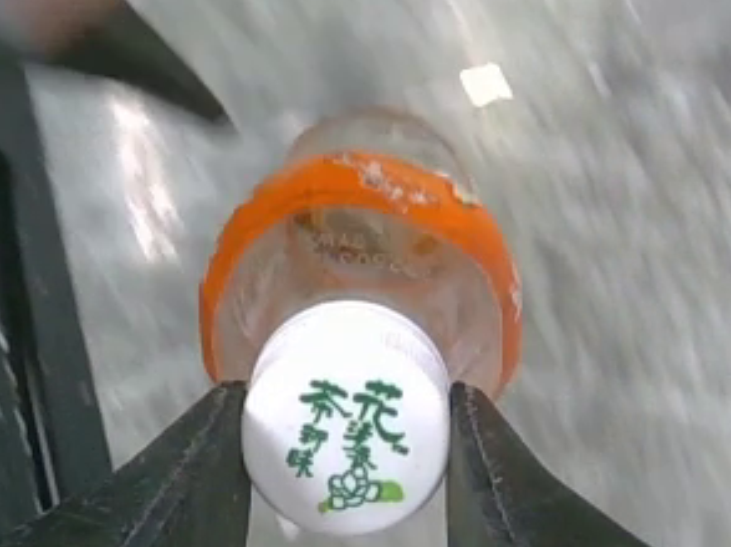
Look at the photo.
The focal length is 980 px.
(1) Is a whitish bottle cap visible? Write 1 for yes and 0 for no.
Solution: 1
